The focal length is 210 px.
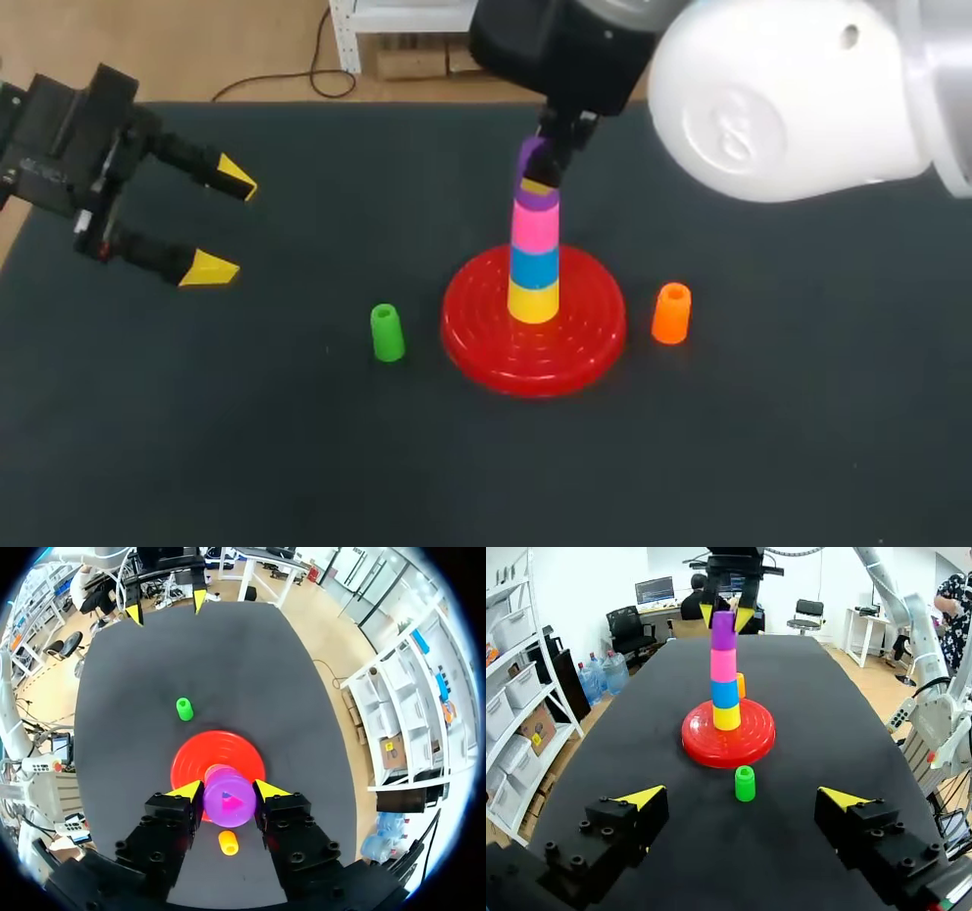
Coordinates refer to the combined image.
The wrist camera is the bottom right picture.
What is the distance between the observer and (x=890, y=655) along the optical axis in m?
2.450

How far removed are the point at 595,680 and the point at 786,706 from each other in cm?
209.5

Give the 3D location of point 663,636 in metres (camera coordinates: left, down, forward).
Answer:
(1.015, -1.393, 2.821)

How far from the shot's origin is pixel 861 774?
285 mm

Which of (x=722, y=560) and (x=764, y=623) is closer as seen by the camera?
(x=722, y=560)

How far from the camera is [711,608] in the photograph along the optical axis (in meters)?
0.250

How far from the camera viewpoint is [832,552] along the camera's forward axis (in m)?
2.055

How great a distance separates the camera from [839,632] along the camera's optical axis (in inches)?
112.14

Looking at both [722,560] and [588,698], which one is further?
[588,698]

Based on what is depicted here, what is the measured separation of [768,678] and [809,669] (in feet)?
0.493

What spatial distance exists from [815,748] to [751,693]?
21.4 centimetres

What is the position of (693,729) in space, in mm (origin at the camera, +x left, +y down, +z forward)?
(64, 1, 369)

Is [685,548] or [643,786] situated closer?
[643,786]

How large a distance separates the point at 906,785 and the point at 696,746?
374 mm

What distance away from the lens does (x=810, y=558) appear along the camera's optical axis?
2.197 m

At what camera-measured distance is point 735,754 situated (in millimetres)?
319

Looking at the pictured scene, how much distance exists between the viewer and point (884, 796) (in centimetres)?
24.5

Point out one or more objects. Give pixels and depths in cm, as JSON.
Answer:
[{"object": "green cylinder", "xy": [744, 783], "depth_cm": 25.1}]
